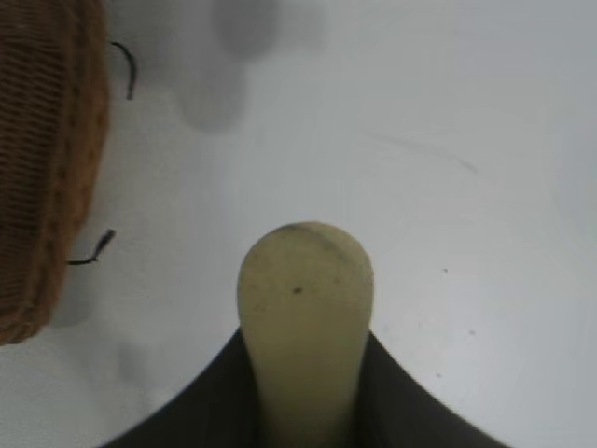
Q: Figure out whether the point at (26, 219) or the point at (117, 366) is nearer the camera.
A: The point at (26, 219).
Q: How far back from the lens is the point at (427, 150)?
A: 29.8 centimetres.
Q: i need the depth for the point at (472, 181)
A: 29.9 centimetres.
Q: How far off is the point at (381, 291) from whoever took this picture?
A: 30.7 centimetres.
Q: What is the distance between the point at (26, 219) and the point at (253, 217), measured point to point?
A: 12.6 centimetres.
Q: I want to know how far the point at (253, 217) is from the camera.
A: 30.7 centimetres.
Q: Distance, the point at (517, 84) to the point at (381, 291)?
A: 15.2 centimetres.
